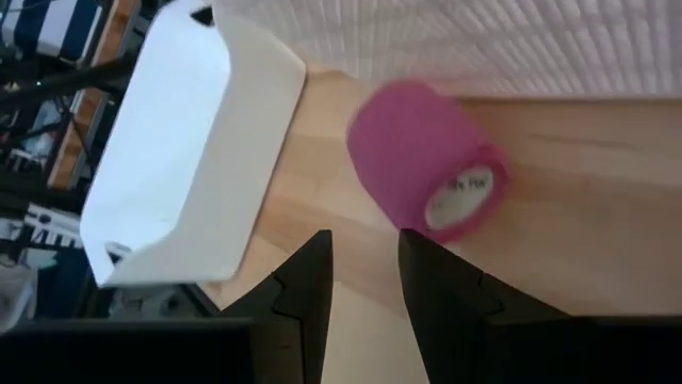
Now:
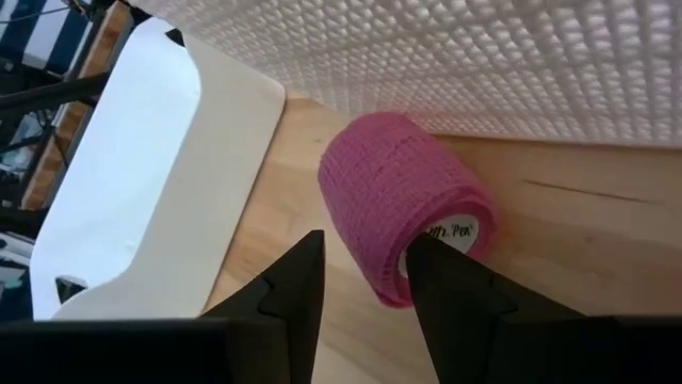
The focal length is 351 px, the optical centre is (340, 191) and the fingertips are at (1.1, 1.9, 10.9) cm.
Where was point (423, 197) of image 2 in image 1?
[443, 156]
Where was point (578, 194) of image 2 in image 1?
[578, 144]
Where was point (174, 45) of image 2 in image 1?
[201, 26]
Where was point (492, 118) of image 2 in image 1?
[503, 80]
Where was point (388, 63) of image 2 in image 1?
[411, 32]
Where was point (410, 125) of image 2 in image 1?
[430, 91]
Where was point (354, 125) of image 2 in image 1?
[378, 93]
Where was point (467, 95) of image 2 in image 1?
[481, 59]
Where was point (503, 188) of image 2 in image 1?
[513, 143]
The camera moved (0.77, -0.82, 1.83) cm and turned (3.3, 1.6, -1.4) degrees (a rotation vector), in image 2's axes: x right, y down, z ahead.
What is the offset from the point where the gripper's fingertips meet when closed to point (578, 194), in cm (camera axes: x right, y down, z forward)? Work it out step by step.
Same point in image 1: (578, 144)
Lens distortion: small
With the camera's turn undone = (578, 144) rotated by (-3.3, -1.6, 1.4) degrees = (564, 171)
Parallax in y = 171 − 194 = -23 px
Pixels from centre = 171 − 191 = -20 px
Depth = (focal length × move down − pixels from centre × move ahead) ÷ parallax = (351 × (-0.82) − (-20) × 1.83) ÷ (-23) = (-287.82 − (-36.6)) ÷ (-23) = -251.22 ÷ (-23) = 10.9 cm
Right of the camera = (x − centre x) × depth ÷ focal length = (578 − 340) × 10.9 ÷ 351 = 7.4 cm
Down from the camera = (y − centre y) × depth ÷ focal length = (194 − 191) × 10.9 ÷ 351 = 0.1 cm
Offset = (right, down, depth) − fingertips = (7.4, 0.1, 10.9) − (1.1, 1.9, 10.9) = (6.3, -1.8, 0.0) cm
Between the fingers? no
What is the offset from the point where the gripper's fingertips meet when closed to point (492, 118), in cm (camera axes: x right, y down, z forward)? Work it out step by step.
Same point in image 1: (503, 80)
Lens distortion: small, but the shift is too small to rely on once the turn is undone
Depth by eye ≈ 11.0 cm
Right of the camera = (x − centre x) × depth ÷ focal length = (492 − 340) × 11.0 ÷ 351 = 4.8 cm
Down from the camera = (y − centre y) × depth ÷ focal length = (118 − 191) × 11.0 ÷ 351 = -2.3 cm
Offset = (right, down, depth) − fingertips = (4.8, -2.3, 11.0) − (1.1, 1.9, 10.9) = (3.7, -4.2, 0.1) cm
Between the fingers? no
